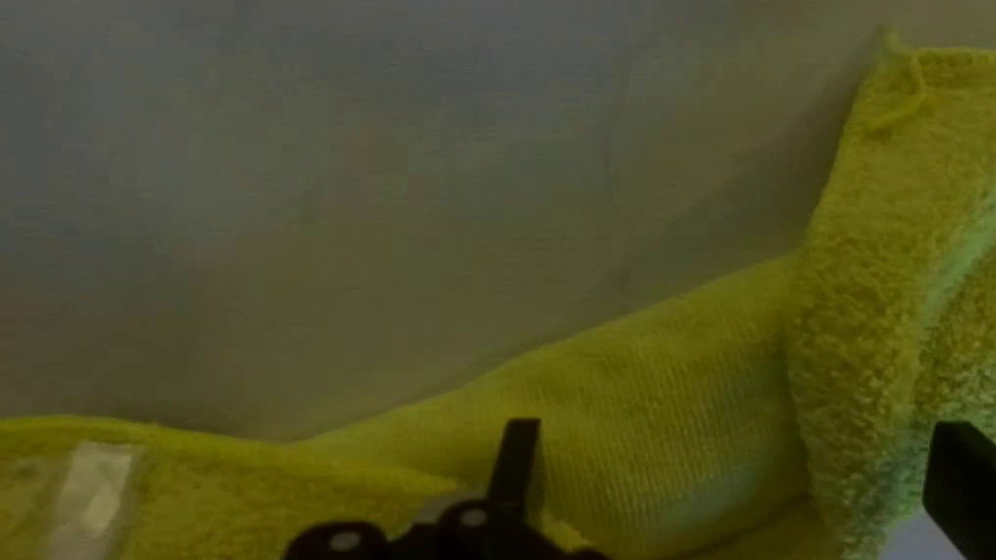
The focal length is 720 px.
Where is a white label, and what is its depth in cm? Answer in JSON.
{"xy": [86, 527], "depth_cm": 15.9}
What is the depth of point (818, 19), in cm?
16.5
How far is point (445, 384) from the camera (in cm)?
18.6
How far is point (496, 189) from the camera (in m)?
0.17
